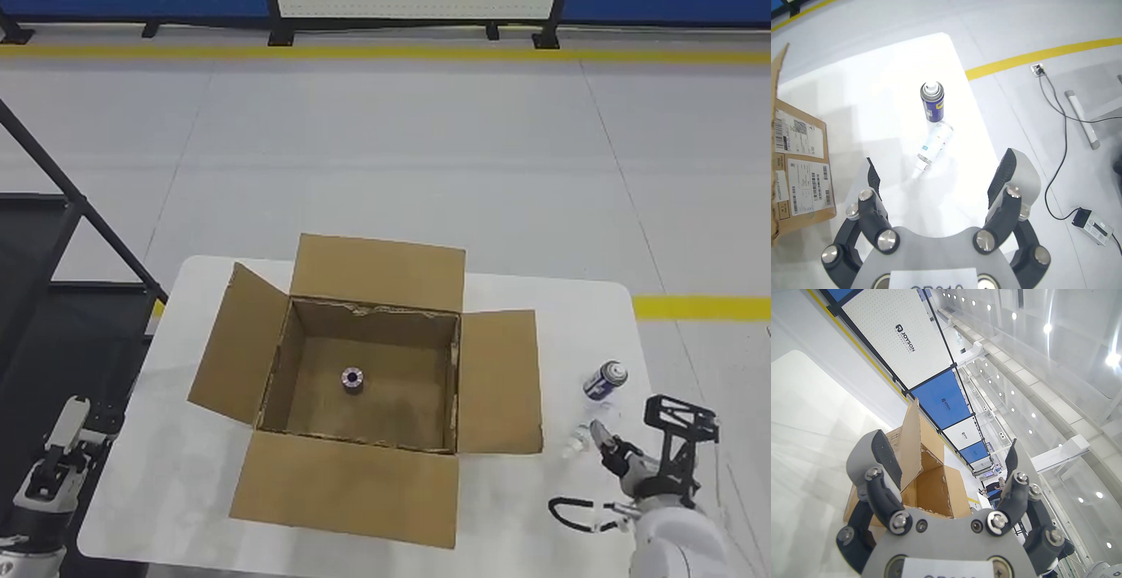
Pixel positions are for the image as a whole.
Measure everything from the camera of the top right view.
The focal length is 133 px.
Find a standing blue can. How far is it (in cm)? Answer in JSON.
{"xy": [933, 102], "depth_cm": 23.9}
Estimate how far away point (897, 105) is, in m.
0.34
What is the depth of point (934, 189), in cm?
29.2
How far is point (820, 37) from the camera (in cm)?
115.8
